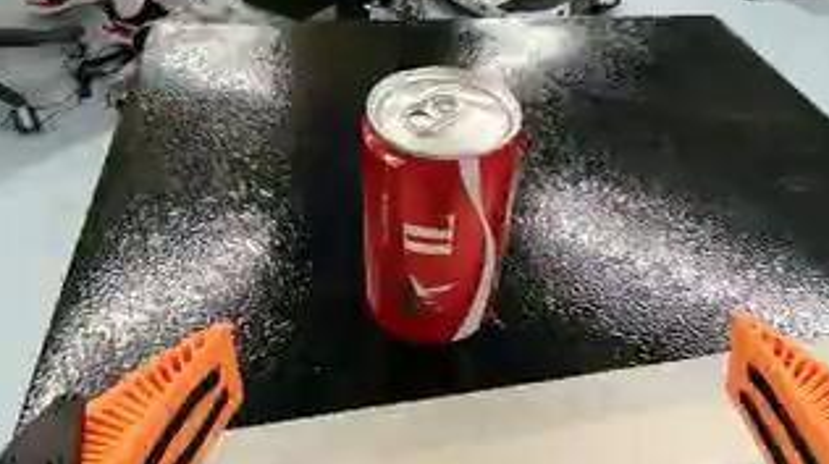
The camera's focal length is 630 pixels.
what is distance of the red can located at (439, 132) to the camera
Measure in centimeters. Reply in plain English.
The distance from the camera to the red can located at (439, 132) is 21.4 centimeters.
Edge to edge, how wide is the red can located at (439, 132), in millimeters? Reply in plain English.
To fit around the red can located at (439, 132), the fingers should spread 54 millimeters.
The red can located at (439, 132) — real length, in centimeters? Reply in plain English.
Tip to tip, the red can located at (439, 132) measures about 10.9 centimeters.
